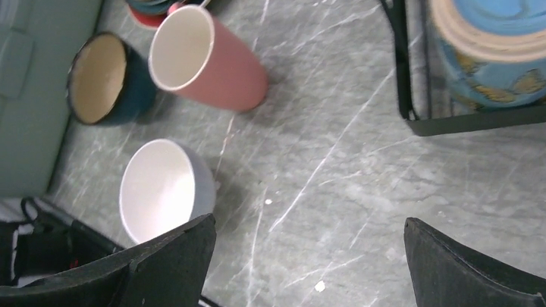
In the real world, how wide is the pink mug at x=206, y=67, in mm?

75

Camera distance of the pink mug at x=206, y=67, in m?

0.288

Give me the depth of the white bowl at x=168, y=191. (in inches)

15.4

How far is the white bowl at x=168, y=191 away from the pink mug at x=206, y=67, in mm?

173

